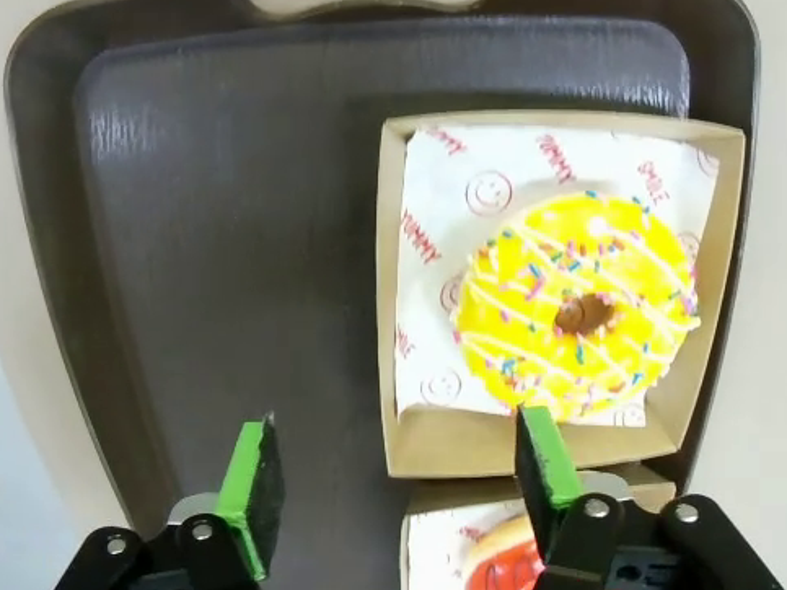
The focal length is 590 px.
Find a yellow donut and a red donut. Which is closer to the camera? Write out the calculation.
Yellow donut: pixel (575, 305), depth ≈ 21.8 cm
Red donut: pixel (494, 577), depth ≈ 26.8 cm
Compare the depths: 21.8 < 26.8
Answer: yellow donut
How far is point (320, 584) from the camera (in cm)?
31.4
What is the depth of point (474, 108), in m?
0.223
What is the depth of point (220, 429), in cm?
27.1
